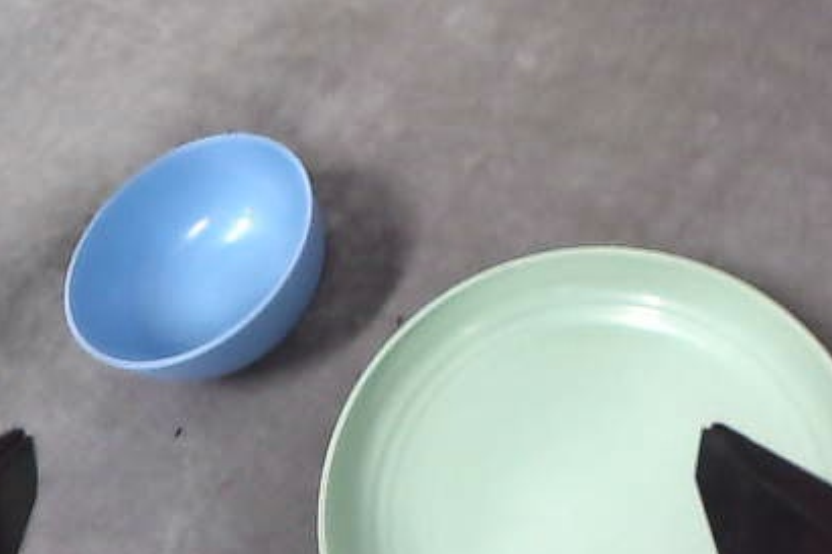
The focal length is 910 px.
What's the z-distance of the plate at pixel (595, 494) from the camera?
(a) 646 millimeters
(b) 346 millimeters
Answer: (b) 346 millimeters
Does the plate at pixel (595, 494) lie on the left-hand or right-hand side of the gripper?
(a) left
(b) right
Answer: (b) right
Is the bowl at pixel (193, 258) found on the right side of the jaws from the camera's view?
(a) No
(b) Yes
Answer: (a) No
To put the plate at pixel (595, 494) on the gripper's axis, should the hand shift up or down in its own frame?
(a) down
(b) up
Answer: (a) down
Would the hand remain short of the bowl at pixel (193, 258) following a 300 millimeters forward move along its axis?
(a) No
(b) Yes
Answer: (b) Yes
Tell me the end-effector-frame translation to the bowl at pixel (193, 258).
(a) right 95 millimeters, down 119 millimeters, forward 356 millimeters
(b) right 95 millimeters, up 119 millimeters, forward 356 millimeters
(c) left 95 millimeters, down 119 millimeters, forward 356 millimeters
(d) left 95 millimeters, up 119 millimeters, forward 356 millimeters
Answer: (c) left 95 millimeters, down 119 millimeters, forward 356 millimeters
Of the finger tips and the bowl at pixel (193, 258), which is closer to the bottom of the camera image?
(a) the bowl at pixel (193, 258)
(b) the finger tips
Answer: (b) the finger tips
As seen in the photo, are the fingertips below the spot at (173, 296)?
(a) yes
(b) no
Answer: (a) yes
